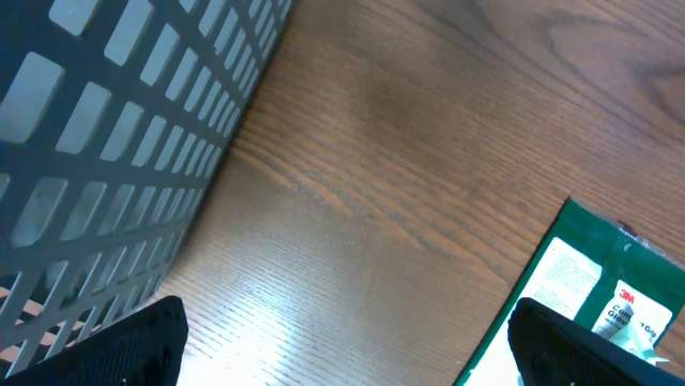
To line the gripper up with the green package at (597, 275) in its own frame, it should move 23.7 centimetres to the right and 13.8 centimetres down.
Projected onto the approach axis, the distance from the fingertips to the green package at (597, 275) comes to 18.6 centimetres.
